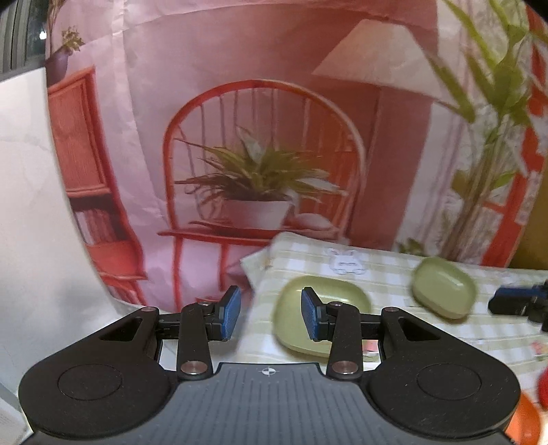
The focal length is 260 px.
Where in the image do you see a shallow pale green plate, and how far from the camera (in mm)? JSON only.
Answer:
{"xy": [291, 308], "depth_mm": 395}

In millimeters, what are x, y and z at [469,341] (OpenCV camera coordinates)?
(346, 193, 312)

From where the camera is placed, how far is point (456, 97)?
1.108 feet

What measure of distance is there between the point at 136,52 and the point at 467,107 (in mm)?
652

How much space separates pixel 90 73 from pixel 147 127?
0.677ft

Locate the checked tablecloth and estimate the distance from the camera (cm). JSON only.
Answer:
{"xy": [387, 274], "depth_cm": 47.5}

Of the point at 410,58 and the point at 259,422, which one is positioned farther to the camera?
the point at 410,58

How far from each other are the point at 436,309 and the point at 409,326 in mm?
377

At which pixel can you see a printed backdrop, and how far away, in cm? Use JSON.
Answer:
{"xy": [260, 154], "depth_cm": 48.4}

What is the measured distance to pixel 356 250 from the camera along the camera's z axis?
552mm

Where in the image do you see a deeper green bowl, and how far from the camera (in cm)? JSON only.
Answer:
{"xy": [444, 288], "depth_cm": 42.1}

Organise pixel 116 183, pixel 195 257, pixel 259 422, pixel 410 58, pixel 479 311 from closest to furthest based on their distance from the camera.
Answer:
1. pixel 259 422
2. pixel 410 58
3. pixel 479 311
4. pixel 116 183
5. pixel 195 257

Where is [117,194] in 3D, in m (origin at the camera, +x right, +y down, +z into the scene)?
(-0.374, -0.088, 0.550)

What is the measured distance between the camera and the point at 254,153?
0.48 meters

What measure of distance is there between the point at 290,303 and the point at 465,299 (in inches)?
13.92

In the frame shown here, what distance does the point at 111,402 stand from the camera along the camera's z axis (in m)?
0.04

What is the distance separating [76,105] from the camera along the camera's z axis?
0.41 metres

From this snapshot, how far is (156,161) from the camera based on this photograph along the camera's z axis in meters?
0.50

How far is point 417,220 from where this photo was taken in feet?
1.71

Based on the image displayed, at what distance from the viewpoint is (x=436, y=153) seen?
41.6 cm

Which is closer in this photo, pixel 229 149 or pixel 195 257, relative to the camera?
pixel 229 149
